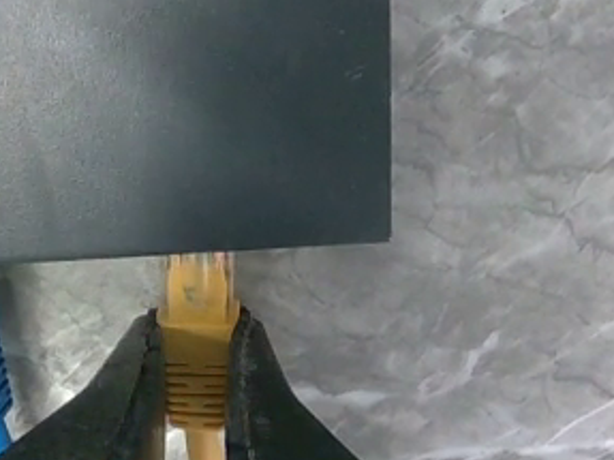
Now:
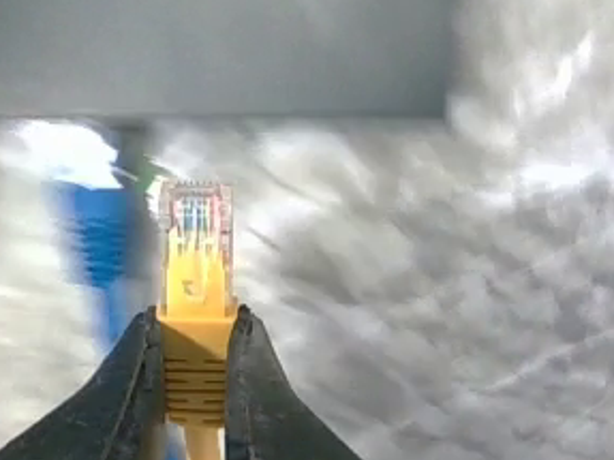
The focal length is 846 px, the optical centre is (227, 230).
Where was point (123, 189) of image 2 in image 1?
out of view
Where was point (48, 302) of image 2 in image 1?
out of view
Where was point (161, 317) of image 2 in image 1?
on the gripper
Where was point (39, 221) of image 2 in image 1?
out of view
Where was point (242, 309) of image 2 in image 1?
on the gripper
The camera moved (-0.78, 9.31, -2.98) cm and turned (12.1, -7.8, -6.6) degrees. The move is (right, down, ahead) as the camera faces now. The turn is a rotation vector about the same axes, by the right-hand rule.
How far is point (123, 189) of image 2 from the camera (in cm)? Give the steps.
Match in image 1: out of view, so can't triangulate
Estimated depth ≈ 19.3 cm
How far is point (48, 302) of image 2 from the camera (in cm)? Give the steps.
Match in image 1: out of view, so can't triangulate
Estimated depth ≈ 20.2 cm
